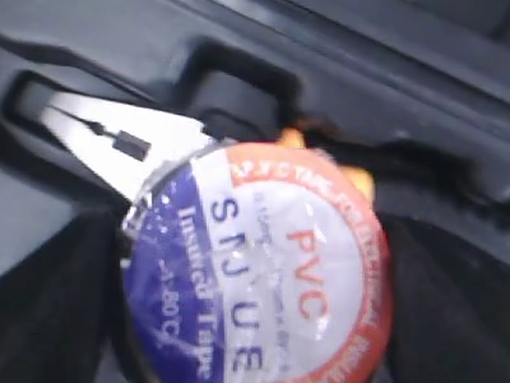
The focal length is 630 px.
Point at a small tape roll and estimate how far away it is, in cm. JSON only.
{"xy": [283, 280], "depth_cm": 8.9}
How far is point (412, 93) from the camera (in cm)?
15.3
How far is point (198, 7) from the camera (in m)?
0.156
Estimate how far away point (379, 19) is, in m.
0.157
